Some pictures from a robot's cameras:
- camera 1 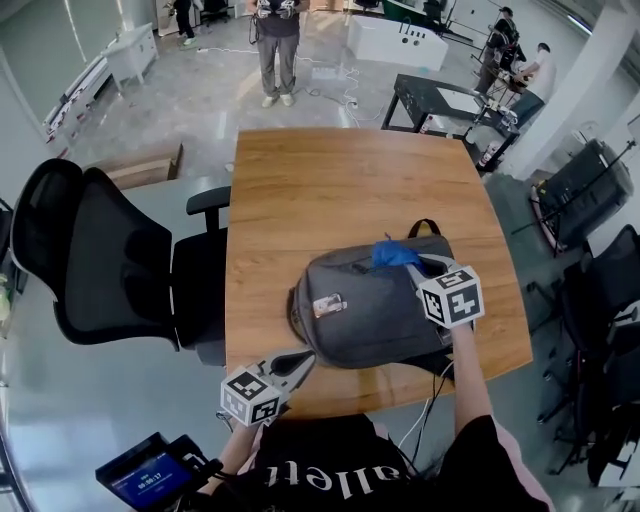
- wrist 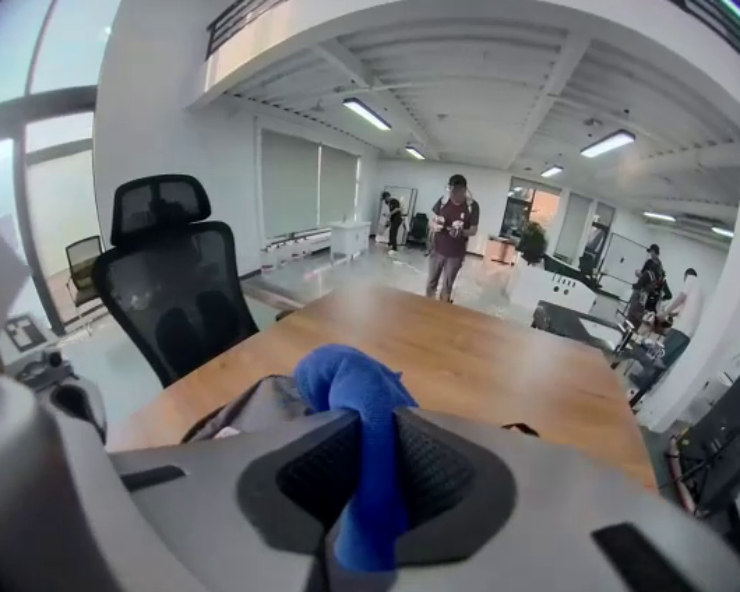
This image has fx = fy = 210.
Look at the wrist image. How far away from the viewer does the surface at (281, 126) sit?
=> 3.07 m
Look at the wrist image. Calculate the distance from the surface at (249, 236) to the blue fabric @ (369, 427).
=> 3.94 m
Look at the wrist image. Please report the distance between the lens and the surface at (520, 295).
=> 3.14 m
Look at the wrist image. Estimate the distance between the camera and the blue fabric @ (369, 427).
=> 0.09 m
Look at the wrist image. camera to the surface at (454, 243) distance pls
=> 2.08 m
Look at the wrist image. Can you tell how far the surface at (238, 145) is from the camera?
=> 2.59 m
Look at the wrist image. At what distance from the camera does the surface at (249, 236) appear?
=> 3.27 m
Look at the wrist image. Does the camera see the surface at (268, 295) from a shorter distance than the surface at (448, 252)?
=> no
